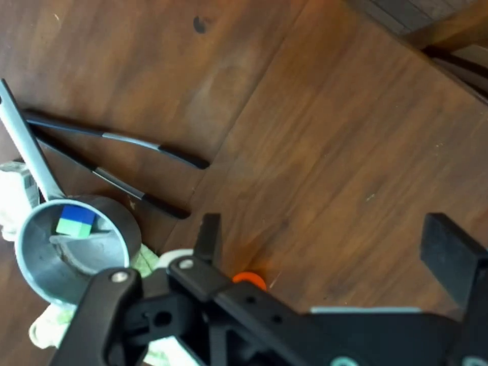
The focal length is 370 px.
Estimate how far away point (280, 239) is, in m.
0.566
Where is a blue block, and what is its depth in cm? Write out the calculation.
Pixel: (77, 214)
Opposite edges: (62, 210), (94, 218)
Size in pixels = √((94 − 62)² + (218 − 210)²) = 33 px
Physical size ≈ 4.3 cm
Distance from the camera = focal length × physical size ÷ size in pixels = 370 × 4.3 ÷ 33 = 48.2 cm
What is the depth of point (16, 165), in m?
0.522
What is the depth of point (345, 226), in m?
0.553
